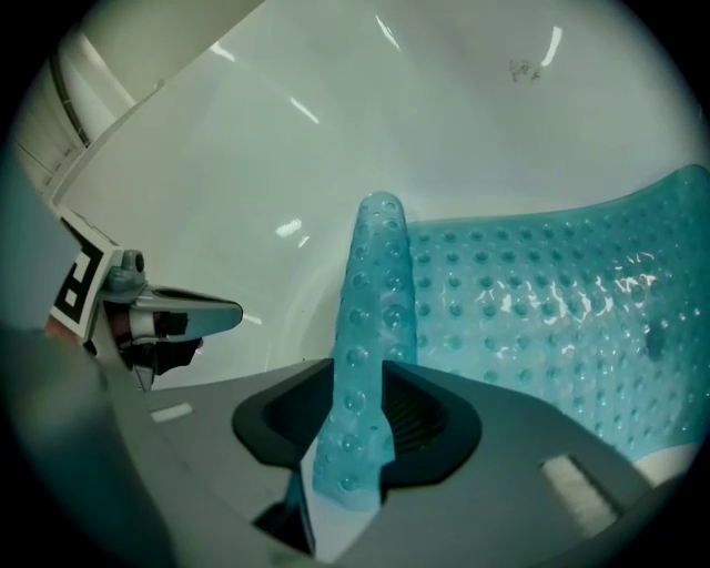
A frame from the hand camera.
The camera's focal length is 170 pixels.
### Camera distance of the surface at (266, 405)? Roughly is fine.
2 inches.

### Camera distance of the surface at (500, 242)? Roughly is fine.
8 inches.

### Camera distance of the surface at (456, 348)? Roughly is fine.
7 inches.

### Camera distance of the surface at (335, 283)? Roughly is fine.
11 inches.

### Camera distance of the surface at (447, 352)? Roughly is fine.
7 inches.

### Camera distance of the surface at (462, 140)? Roughly is fine.
7 inches.

### How long would a straight line from the surface at (456, 348) to the surface at (335, 283) be? Roughly is fine.
8 inches.

### Distance of the surface at (473, 334) from the lens? Roughly is fine.
7 inches.

